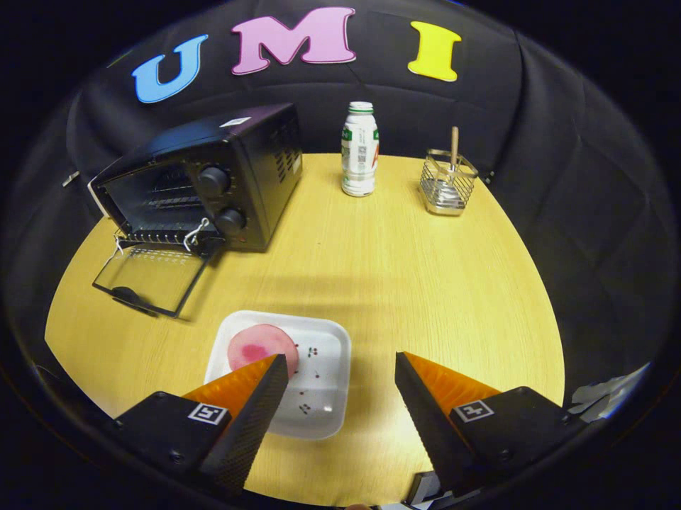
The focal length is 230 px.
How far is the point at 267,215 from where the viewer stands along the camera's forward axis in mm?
297

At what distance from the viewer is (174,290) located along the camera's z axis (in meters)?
0.28

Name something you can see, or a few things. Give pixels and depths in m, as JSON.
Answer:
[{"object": "round wooden table", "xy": [423, 283], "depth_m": 0.285}]

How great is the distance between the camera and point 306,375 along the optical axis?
21.0 cm

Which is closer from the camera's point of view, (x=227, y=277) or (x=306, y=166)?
(x=227, y=277)

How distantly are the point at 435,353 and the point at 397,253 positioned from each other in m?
0.17

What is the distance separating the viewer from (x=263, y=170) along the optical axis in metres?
0.26

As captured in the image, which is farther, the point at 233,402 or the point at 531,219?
the point at 531,219

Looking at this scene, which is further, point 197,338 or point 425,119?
point 425,119

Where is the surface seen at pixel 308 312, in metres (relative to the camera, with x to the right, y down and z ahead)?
(-0.038, 0.077, 0.264)

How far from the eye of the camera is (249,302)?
0.27 m

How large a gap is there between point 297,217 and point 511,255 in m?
0.37

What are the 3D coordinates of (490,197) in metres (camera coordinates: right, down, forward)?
(0.335, -0.153, 0.429)

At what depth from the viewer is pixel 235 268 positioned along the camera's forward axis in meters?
0.31

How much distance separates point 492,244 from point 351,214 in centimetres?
24.8

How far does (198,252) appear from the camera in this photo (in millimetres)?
286

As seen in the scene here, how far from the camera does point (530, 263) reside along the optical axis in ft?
0.98

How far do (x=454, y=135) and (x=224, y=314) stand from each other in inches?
20.14
